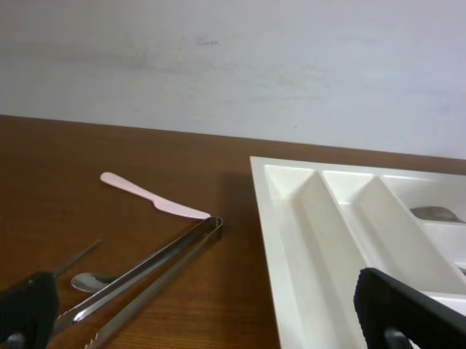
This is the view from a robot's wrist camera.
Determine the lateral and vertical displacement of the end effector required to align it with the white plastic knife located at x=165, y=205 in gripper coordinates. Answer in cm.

left 5.7, then down 14.3

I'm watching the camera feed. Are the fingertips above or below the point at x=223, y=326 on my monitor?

Above.

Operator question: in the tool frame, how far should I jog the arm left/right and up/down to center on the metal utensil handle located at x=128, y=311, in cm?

left 6.8, then down 15.1

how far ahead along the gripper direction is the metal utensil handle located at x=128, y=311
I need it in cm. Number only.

11.9

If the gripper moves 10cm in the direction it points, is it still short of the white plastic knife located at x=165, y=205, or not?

Yes.

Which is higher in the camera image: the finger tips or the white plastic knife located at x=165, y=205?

The white plastic knife located at x=165, y=205.

